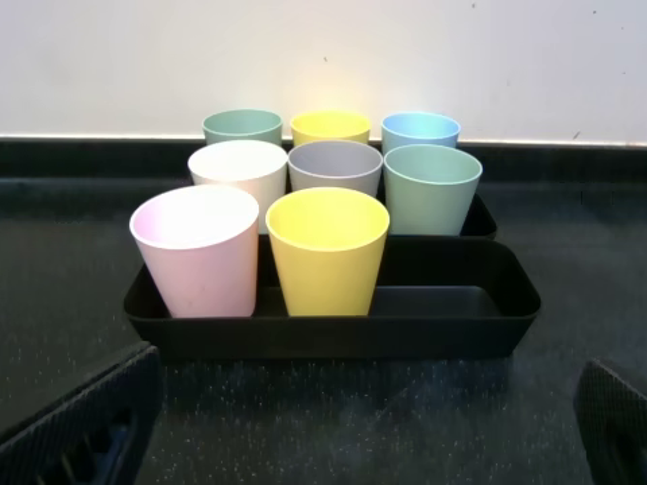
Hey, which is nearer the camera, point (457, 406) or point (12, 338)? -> point (457, 406)
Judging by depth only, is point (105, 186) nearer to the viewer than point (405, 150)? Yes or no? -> no
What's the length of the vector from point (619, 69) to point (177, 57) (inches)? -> 17.6
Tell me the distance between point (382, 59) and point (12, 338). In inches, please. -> 15.3
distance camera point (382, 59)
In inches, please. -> 17.0
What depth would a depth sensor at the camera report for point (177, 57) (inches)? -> 17.2
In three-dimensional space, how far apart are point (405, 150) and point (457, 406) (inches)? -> 7.9
